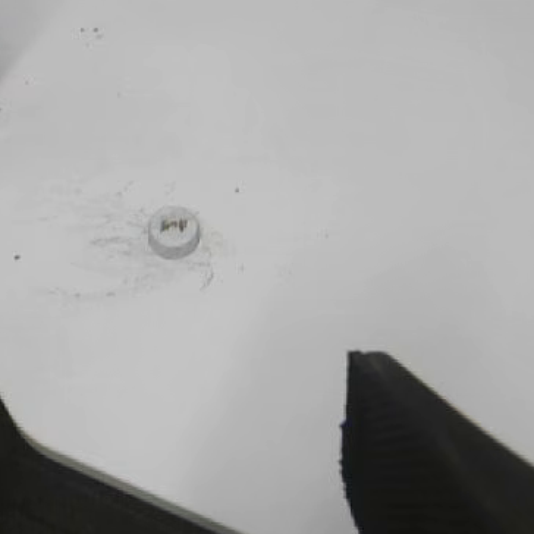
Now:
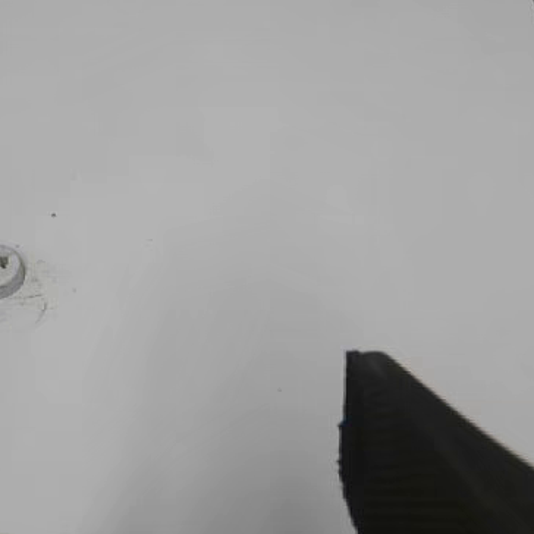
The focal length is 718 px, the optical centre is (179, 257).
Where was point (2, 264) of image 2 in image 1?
[180, 227]
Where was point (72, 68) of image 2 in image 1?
[287, 48]
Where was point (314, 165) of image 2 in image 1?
[521, 196]
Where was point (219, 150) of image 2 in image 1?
[420, 160]
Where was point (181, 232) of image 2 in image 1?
[361, 235]
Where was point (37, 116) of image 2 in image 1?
[243, 90]
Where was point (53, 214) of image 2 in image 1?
[238, 190]
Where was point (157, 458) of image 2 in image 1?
[289, 452]
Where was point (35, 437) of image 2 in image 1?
[177, 399]
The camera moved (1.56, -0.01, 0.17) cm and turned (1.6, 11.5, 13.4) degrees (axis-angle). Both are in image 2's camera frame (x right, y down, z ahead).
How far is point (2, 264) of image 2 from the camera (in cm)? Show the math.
Match in image 1: (180, 227)
Lens distortion: small
With the camera's turn undone = (180, 227) rotated by (-1.6, -11.5, -13.4) degrees = (31, 264)
Shift in x = 31 - 2 = 29 px
Pixels from centre = 31 - 179 = -148 px
Depth = (focal length × move right - pixels from centre × move ahead) / shift = (718 × 1.56 - (-148) × 0.17) / 29 = (1120.08 - (-25.16)) / 29 = 1145.24 / 29 = 39.5 cm
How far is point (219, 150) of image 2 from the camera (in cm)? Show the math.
Match in image 1: (420, 160)
Lens distortion: small
With the camera's turn undone = (420, 160) rotated by (-1.6, -11.5, -13.4) degrees = (243, 149)
Shift in x = 243 - 219 = 24 px
Pixels from centre = 243 - 179 = 64 px
Depth = (focal length × move right - pixels from centre × move ahead) / shift = (718 × 1.56 - 64 × 0.17) / 24 = (1120.08 - 10.88) / 24 = 1109.2 / 24 = 46.2 cm
